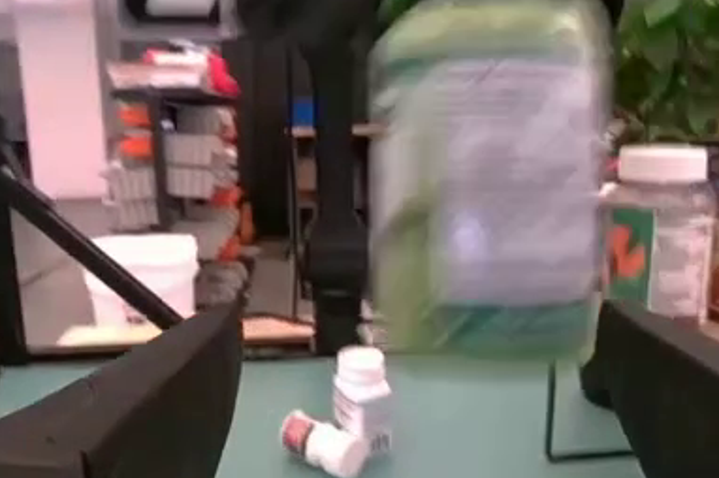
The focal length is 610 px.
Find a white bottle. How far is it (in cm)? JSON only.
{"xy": [360, 384], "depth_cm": 49.5}
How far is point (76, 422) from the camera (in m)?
0.06
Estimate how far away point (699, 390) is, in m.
0.08
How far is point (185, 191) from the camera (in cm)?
268.0
